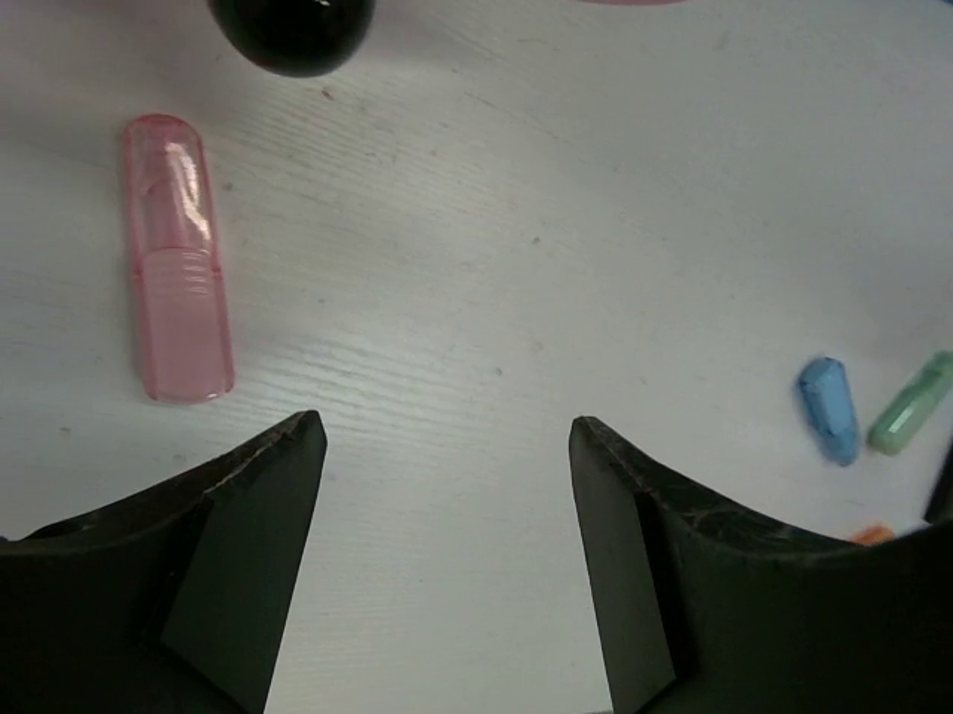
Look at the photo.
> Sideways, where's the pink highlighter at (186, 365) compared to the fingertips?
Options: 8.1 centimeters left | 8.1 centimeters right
8.1 centimeters left
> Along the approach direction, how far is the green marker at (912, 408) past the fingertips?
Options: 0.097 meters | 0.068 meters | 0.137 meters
0.137 meters
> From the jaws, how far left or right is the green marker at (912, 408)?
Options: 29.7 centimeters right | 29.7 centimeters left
29.7 centimeters right
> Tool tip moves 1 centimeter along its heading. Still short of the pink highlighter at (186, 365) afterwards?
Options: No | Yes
Yes
